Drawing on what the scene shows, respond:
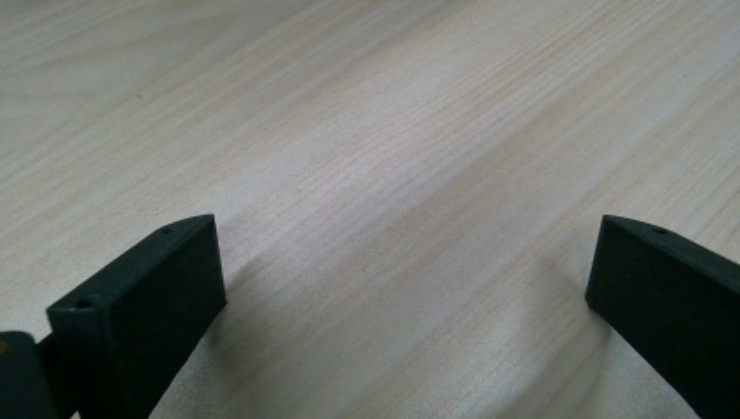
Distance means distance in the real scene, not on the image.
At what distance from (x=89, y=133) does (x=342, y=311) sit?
0.478 ft

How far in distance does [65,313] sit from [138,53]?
0.601 ft

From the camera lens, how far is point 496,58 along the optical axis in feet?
0.619

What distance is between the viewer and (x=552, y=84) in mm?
185

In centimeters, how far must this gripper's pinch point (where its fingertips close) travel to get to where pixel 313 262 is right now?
4.4

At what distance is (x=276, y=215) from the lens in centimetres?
15.1

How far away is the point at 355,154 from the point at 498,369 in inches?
3.89

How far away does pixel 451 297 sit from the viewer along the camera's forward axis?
139 millimetres

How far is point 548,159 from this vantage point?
16.3 cm

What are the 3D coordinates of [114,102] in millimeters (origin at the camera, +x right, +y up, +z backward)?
(-123, 52, -181)

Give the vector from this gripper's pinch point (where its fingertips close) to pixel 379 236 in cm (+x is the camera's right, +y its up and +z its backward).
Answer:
(-0.6, -0.3, -3.8)

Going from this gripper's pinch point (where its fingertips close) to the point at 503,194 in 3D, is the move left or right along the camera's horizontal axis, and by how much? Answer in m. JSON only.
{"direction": "right", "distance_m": 0.045}

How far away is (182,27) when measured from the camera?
0.203 m

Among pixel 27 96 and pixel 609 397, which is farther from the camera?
pixel 27 96

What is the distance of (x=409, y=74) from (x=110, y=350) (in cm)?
16.5

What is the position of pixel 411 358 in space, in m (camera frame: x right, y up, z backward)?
(0.014, -0.050, -0.127)

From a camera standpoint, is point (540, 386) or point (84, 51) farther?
point (84, 51)

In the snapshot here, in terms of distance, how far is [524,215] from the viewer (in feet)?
0.495

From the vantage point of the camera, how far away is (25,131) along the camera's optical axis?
0.178m

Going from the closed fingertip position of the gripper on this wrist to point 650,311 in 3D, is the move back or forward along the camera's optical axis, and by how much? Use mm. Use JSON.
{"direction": "back", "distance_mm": 29}

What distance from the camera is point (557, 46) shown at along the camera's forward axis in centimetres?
19.4

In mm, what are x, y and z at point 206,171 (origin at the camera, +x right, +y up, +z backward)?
(-69, 16, -161)

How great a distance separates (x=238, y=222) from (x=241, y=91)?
0.070m

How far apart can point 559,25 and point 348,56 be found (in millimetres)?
115

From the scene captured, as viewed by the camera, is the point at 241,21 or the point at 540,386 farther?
the point at 241,21
